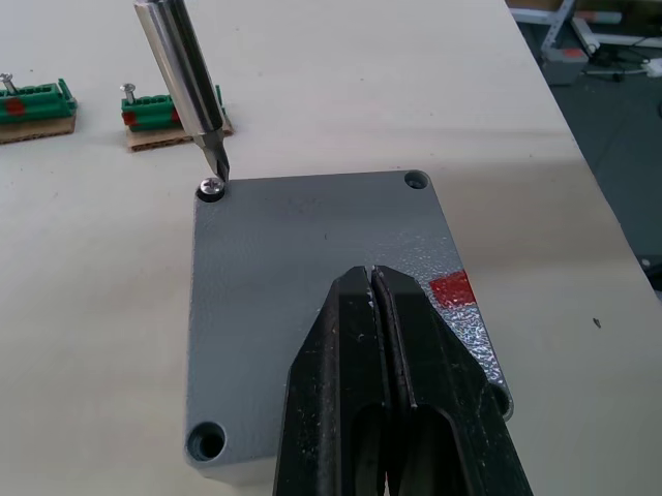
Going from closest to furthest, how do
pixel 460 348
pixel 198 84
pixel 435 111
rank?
pixel 460 348 < pixel 198 84 < pixel 435 111

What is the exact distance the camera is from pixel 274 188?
12.1cm

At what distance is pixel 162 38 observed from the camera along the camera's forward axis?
80 millimetres

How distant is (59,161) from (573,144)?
0.889 feet

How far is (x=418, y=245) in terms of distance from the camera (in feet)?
0.377

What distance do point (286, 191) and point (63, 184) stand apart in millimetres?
129

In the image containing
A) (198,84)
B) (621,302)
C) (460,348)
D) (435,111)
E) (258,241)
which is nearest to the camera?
(460,348)

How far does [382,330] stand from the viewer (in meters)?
0.075

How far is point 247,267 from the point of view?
0.106 m

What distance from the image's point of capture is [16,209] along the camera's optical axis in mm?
175

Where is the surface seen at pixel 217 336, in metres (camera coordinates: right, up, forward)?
(-0.028, -0.021, 0.096)

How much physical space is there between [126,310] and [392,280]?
0.371ft

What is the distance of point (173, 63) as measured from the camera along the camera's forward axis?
8.3 cm

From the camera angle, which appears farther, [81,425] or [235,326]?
[81,425]

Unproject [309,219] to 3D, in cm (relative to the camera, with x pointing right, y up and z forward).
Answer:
(-0.7, 0.8, 11.6)

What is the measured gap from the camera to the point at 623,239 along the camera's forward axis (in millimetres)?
195

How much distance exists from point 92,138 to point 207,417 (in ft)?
0.576

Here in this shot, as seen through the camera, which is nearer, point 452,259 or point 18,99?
point 452,259

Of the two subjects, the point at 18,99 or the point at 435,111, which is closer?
the point at 18,99

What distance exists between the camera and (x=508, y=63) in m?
0.270

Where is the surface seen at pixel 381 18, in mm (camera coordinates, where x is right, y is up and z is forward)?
(32, 161, 287)

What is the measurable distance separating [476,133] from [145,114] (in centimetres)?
17.5

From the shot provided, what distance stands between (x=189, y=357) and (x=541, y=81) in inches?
10.73
